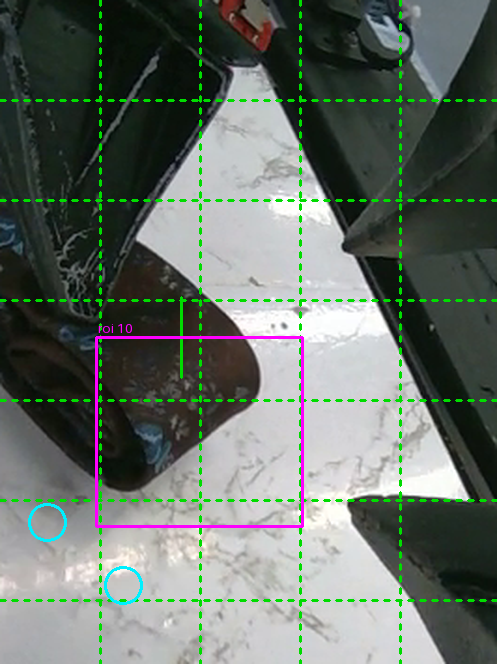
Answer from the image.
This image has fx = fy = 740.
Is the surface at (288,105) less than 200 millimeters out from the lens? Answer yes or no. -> No
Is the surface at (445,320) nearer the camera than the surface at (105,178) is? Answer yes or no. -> No
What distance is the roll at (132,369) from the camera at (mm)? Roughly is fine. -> ~204 millimeters
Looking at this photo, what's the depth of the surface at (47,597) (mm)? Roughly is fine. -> ~194 millimeters
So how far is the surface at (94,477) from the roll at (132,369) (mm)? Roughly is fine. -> ~36 millimeters
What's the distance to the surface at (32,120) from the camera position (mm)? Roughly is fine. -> ~180 millimeters
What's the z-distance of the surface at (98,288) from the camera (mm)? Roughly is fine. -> ~211 millimeters
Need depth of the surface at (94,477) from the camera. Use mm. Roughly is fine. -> ~215 millimeters
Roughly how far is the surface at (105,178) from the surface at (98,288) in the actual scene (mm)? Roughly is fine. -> ~31 millimeters
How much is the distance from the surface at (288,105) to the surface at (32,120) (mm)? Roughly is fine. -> ~250 millimeters
